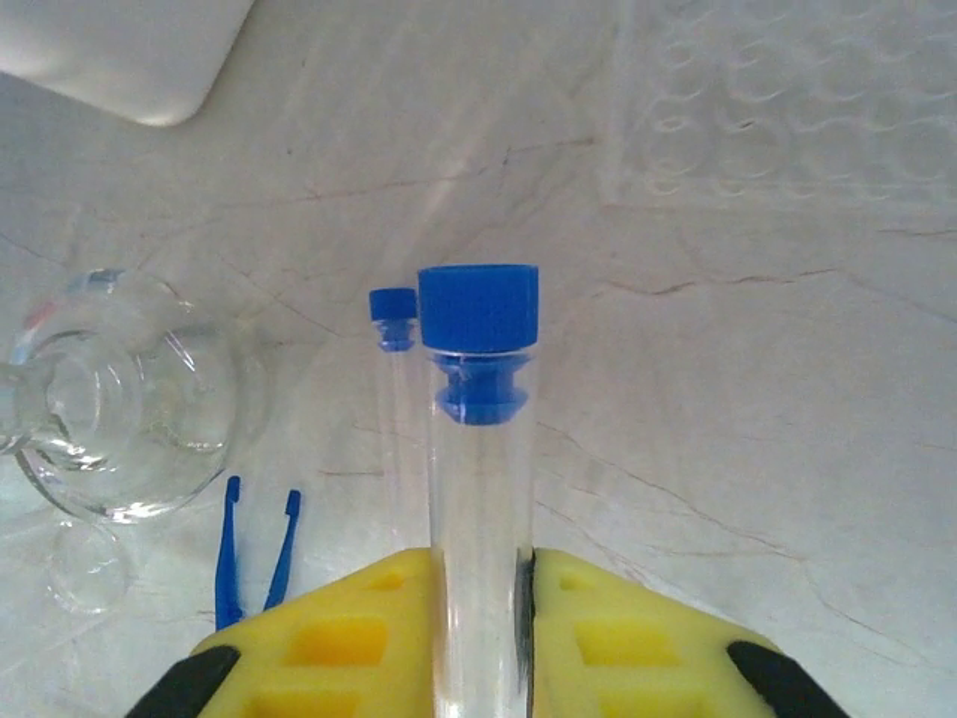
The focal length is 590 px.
> How far should the jaws open to grab the blue lid at (480, 307)? Reply in plain English.
11 mm, roughly.
> Quick question, how long is the blue lid at (480, 307)? Reply in plain English.
It measures roughly 15 mm.
